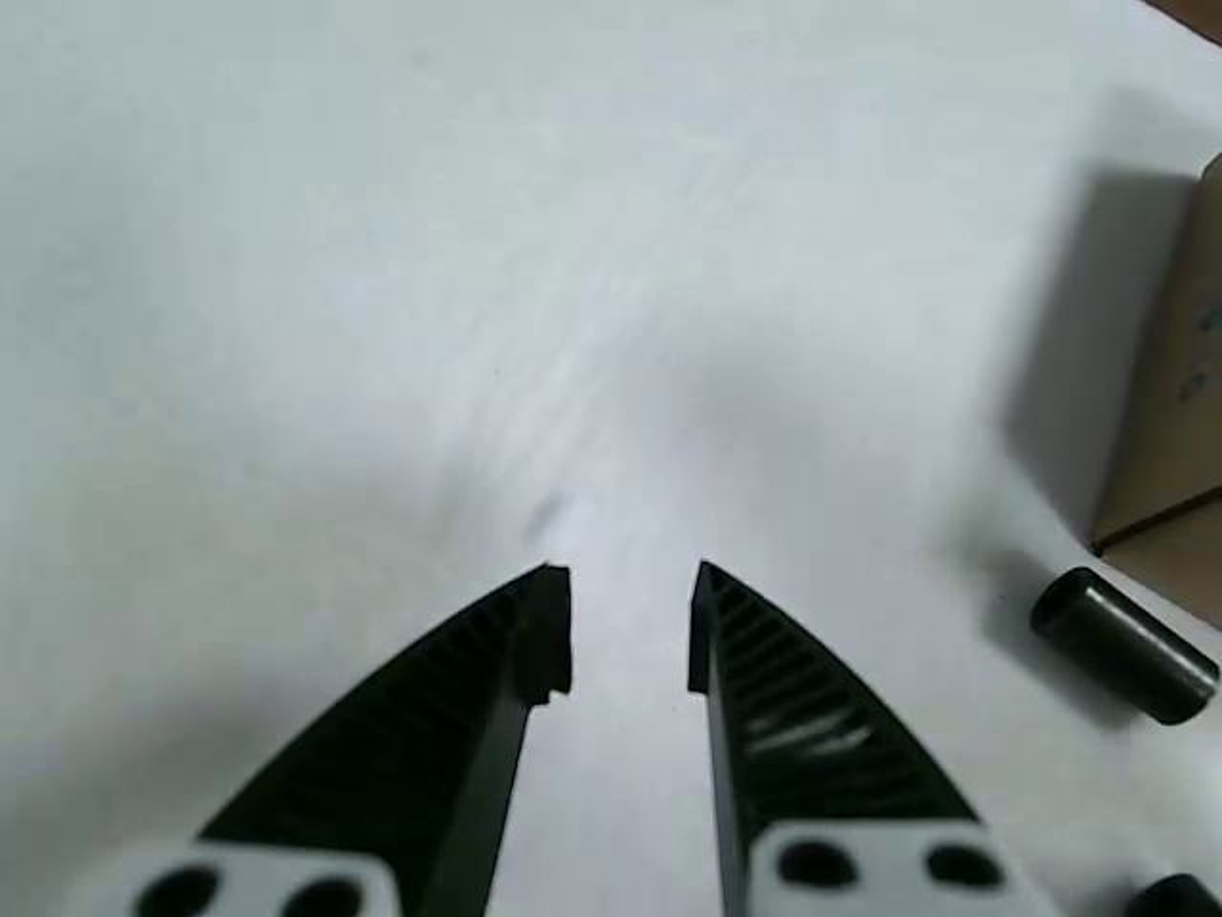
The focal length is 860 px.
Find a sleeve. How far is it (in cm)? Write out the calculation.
Pixel: (1125, 644)
Endpoints: (1099, 682), (1150, 615)
Size in pixels = sqrt((1150 - 1099)**2 + (682 - 615)**2) = 84 px
True size ~ 1.8 cm
Depth = focal length * true size / size in pixels = 860 * 1.8 / 84 = 18.4 cm
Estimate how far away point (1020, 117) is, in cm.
27.0
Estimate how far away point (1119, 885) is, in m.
0.175
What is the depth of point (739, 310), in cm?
21.6
